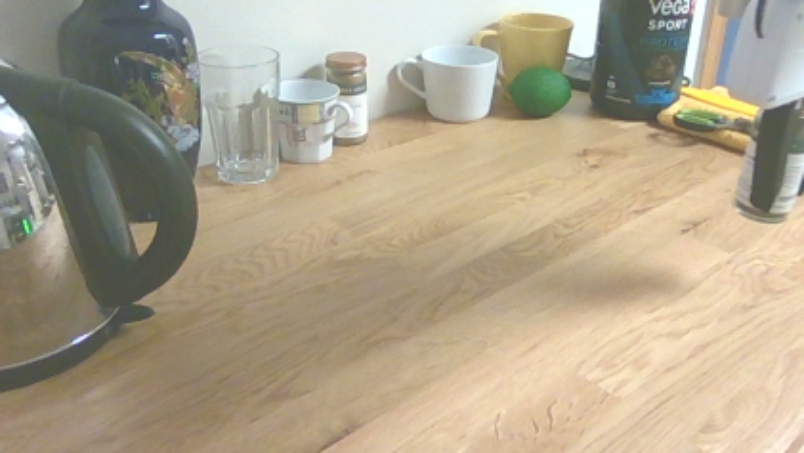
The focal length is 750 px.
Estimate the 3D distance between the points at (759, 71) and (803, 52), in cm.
4.6
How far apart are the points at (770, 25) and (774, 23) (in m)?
0.003
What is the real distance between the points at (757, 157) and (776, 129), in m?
0.033
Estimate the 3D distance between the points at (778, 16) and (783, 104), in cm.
8.7
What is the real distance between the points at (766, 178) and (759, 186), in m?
0.011
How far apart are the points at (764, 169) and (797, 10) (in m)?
0.144
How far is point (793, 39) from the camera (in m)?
0.506
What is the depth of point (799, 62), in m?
0.522
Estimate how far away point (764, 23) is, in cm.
49.5
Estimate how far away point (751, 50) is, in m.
0.503
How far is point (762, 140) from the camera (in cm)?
58.2
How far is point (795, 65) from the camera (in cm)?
52.1
